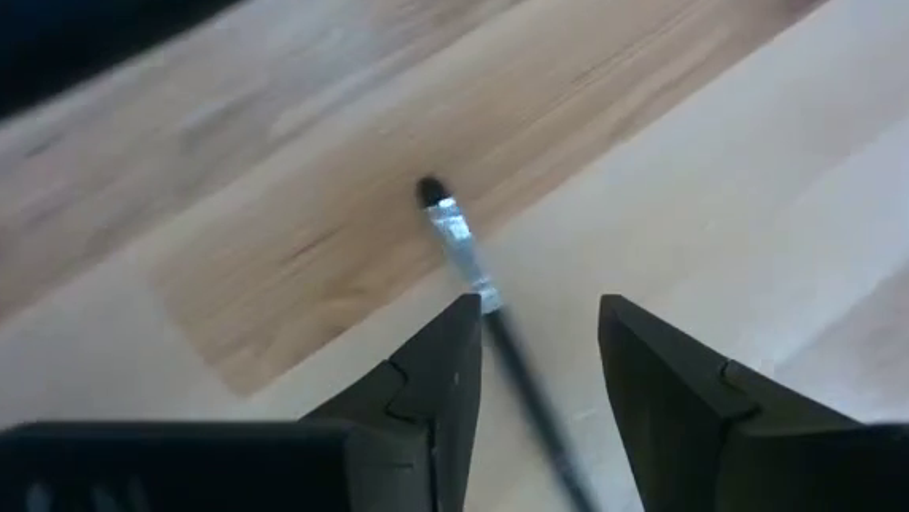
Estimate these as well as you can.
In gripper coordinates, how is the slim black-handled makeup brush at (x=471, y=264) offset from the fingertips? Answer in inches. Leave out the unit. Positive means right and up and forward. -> -0.7, 0.1, 1.0
